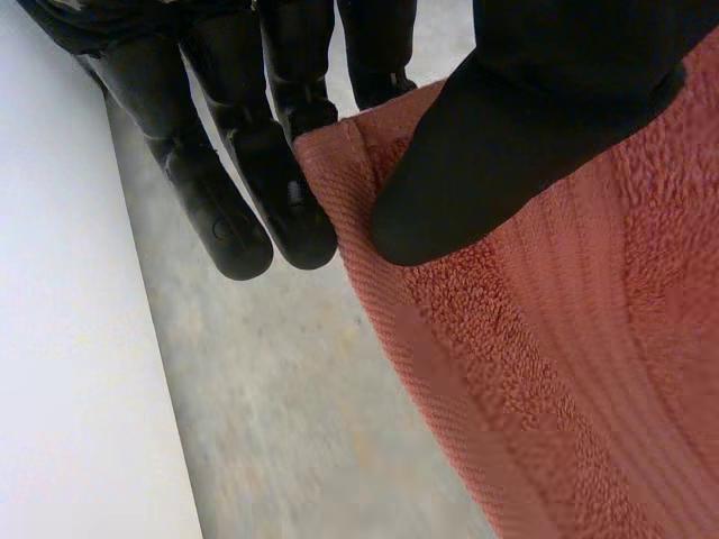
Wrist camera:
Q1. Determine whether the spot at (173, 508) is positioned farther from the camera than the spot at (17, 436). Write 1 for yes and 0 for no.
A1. 1

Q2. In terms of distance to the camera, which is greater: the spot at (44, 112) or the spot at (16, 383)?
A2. The spot at (44, 112)

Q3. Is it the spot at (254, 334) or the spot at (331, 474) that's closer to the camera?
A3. The spot at (331, 474)

